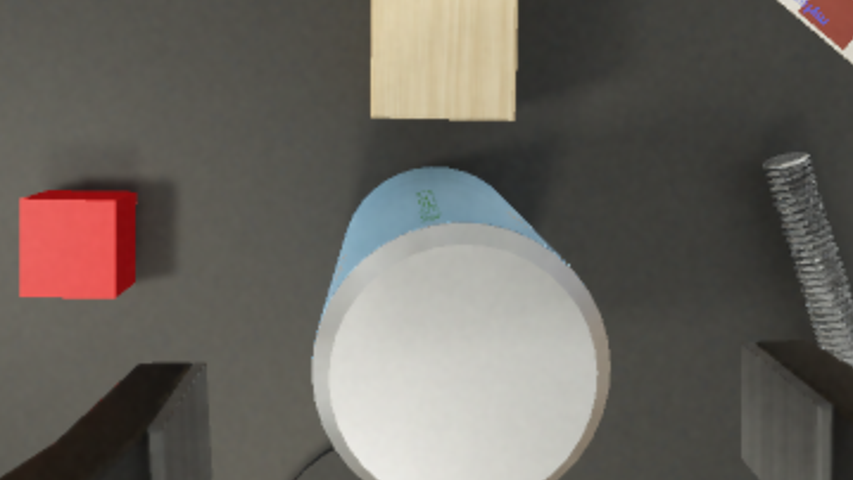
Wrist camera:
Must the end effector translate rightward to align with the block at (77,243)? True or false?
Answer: false
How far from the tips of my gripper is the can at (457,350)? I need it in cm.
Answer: 4
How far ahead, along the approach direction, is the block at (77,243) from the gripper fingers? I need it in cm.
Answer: 14
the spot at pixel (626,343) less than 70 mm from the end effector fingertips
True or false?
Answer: false
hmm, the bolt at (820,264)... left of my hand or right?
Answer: right
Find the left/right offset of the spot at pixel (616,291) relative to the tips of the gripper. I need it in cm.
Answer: 7 right
